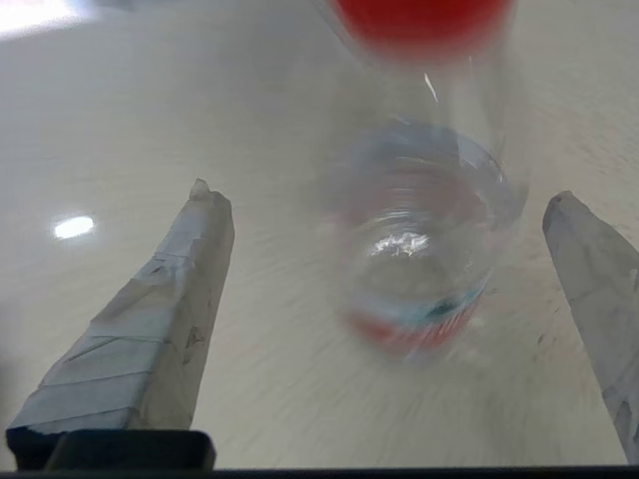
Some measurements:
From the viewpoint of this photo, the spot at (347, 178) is 29.1 centimetres away.
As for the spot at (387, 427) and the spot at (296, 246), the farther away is the spot at (296, 246).
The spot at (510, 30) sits 33.4 centimetres from the camera.
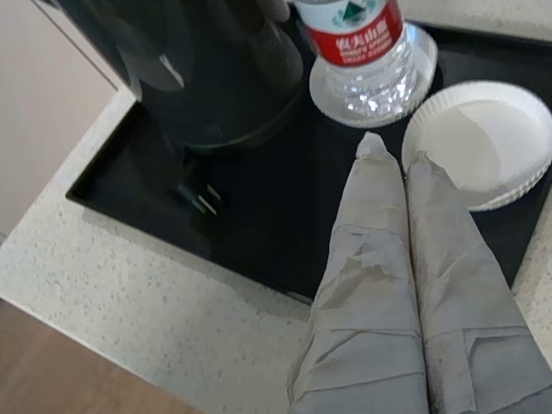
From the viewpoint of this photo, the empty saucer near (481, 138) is 37.8 centimetres away.
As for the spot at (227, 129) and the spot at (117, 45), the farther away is the spot at (227, 129).
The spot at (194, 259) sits 41.1 centimetres from the camera.
